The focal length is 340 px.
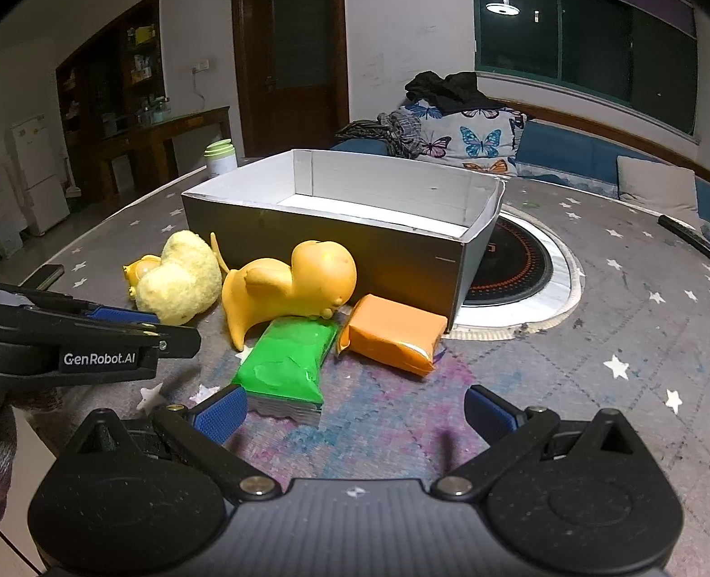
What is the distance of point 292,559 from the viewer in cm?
3.6

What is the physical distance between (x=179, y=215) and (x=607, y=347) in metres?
0.544

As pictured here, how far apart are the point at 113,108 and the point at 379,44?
326.1 centimetres

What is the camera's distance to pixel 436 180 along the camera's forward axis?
35.7 cm

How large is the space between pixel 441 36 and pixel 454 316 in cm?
199.7

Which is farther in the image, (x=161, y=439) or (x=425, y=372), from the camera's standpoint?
(x=425, y=372)

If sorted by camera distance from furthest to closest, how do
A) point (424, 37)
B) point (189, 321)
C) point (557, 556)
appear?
1. point (424, 37)
2. point (189, 321)
3. point (557, 556)

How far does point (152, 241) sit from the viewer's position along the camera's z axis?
0.379 meters

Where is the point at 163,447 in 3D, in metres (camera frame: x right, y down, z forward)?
(-0.053, 0.043, 0.074)

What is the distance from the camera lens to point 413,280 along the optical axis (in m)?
0.215

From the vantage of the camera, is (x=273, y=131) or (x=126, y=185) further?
(x=126, y=185)

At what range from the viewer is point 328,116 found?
2.120 m

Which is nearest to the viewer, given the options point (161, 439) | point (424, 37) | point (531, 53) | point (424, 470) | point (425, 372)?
point (161, 439)

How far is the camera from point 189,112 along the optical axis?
7.269 ft

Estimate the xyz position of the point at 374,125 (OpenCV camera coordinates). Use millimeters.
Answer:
(94, -782, 1483)

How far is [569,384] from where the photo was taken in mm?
178

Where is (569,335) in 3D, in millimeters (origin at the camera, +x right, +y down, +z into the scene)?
(162, 33, 215)

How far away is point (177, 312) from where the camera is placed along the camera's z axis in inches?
8.57

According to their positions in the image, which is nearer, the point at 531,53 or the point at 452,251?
the point at 452,251

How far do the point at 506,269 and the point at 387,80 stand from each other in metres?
1.898

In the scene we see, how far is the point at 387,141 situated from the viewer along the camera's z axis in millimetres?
1478

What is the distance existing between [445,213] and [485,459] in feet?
1.106

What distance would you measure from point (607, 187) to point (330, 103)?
6.017ft
